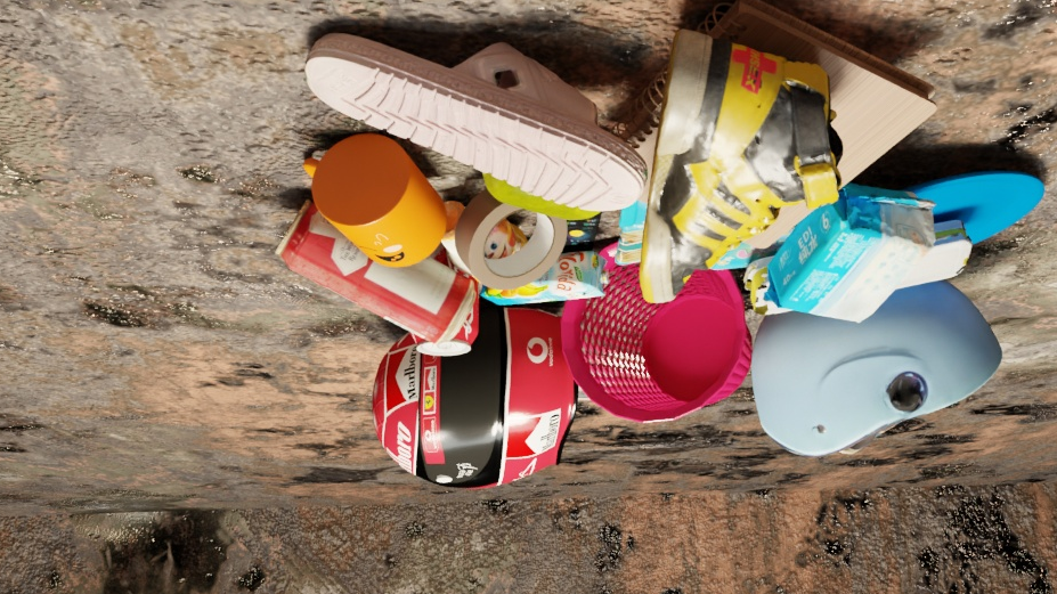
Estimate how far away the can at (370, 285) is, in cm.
92.7
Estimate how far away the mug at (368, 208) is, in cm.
83.9
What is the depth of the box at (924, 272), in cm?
96.6
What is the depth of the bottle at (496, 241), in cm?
94.5
